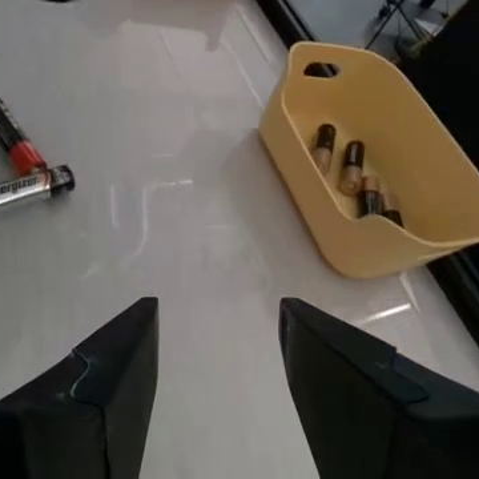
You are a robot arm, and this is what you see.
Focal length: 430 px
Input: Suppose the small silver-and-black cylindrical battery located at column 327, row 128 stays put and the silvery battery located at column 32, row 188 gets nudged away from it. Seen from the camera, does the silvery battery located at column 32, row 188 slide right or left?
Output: left
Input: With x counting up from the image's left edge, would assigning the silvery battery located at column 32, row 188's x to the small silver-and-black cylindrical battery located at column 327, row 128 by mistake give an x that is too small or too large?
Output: too small
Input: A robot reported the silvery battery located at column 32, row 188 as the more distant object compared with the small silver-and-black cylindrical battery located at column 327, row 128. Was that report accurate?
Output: no
